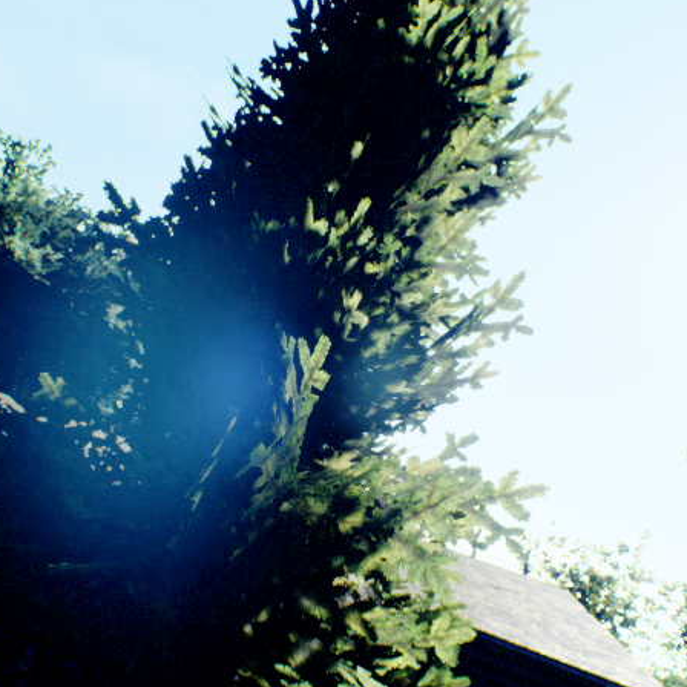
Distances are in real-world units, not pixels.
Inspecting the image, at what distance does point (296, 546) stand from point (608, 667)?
22.8 ft

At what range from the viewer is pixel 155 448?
740cm

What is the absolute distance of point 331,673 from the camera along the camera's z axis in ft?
17.7

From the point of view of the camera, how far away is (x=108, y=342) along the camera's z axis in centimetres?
769

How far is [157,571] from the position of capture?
4.53m

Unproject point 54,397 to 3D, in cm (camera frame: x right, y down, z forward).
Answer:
(-550, 104, 903)

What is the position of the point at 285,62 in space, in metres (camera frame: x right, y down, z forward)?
(-1.25, -5.93, 10.93)

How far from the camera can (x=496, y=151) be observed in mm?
10968

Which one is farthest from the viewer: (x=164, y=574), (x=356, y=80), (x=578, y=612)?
(x=578, y=612)

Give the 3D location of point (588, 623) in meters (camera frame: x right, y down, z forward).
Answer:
(5.55, 6.38, 10.91)

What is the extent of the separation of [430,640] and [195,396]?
14.5 feet

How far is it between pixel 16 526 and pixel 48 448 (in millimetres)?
1378

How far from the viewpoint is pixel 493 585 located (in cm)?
1181

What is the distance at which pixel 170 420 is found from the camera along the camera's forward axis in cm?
500

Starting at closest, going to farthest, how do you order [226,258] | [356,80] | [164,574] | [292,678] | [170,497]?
1. [292,678]
2. [164,574]
3. [170,497]
4. [226,258]
5. [356,80]

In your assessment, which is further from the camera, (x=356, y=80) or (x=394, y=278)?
(x=356, y=80)

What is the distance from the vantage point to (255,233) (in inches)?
250

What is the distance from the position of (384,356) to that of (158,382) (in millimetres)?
3454

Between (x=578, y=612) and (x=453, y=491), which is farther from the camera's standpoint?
(x=578, y=612)

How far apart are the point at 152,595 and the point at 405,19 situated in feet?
34.5

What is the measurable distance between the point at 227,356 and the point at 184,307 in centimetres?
104

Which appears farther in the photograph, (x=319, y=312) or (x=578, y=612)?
(x=578, y=612)

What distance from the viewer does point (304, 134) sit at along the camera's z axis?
9527mm
